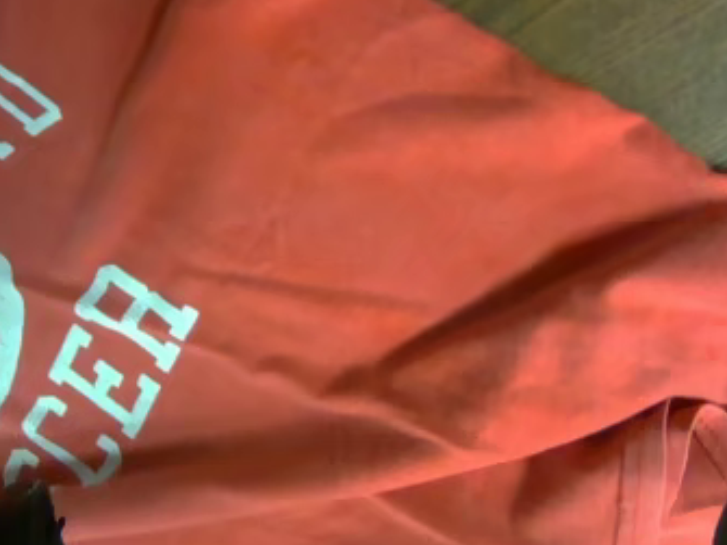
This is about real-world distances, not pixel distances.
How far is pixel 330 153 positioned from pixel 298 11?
5.4 centimetres

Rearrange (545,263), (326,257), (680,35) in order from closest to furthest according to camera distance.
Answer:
(680,35) < (545,263) < (326,257)

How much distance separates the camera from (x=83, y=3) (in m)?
0.286

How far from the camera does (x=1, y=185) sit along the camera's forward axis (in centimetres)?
31.7

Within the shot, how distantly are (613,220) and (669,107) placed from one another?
4.4 cm

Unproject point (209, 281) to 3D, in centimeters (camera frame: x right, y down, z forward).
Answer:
(-6.5, 0.4, 30.3)

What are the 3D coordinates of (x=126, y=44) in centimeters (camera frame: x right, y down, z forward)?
(-9.5, -9.2, 28.6)

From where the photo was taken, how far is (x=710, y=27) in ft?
0.770

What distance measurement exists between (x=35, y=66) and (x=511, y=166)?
202 millimetres

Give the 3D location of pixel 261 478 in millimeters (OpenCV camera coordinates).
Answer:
(-43, 87, 301)

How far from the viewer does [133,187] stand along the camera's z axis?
30.1cm

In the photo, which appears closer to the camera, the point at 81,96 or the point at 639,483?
the point at 639,483

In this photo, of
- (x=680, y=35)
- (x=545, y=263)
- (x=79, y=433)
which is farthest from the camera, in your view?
(x=79, y=433)

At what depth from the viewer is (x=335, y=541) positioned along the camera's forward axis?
309 mm

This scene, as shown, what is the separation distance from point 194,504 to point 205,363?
0.060 m

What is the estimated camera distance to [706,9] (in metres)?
0.234

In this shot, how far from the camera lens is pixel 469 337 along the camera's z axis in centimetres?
27.3

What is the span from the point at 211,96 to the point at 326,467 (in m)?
0.157

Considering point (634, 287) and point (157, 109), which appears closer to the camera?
point (634, 287)

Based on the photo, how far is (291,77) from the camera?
272mm

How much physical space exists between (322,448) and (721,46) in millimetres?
215

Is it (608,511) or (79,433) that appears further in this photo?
(79,433)

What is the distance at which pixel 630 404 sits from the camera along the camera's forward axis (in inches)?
9.88
